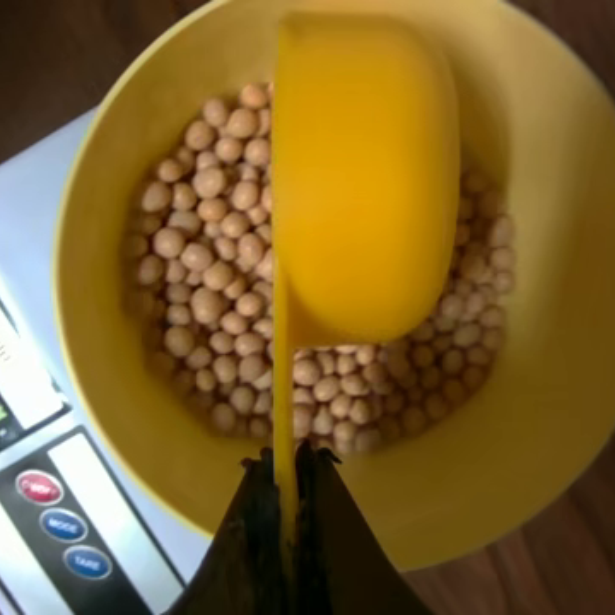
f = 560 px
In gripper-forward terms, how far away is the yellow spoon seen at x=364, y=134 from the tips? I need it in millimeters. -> 30 mm
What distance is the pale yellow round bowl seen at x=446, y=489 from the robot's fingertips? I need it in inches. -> 2.1 in
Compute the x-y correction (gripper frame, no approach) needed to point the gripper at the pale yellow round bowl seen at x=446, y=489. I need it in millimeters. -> 41 mm to the right, 22 mm down
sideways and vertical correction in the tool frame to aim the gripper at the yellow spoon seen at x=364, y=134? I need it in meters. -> 0.016 m to the right, 0.058 m up
